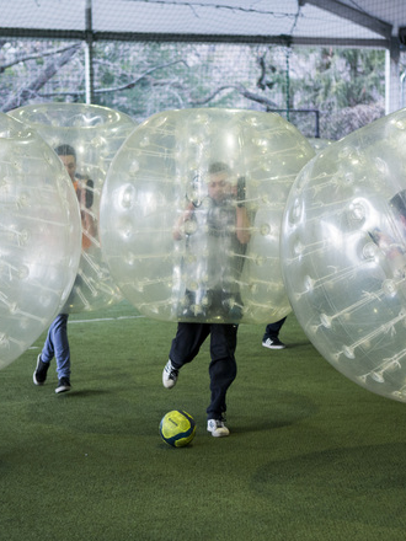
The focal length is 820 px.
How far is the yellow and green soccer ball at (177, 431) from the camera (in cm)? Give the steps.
Opposite edges: (177, 410), (177, 447)
Physical size: about 19.4 cm
Apparent size = 447 - 410 = 37 px
Distance from the camera = focal length * physical size / apparent size = 820 * 19.4 / 37 = 429.9 cm
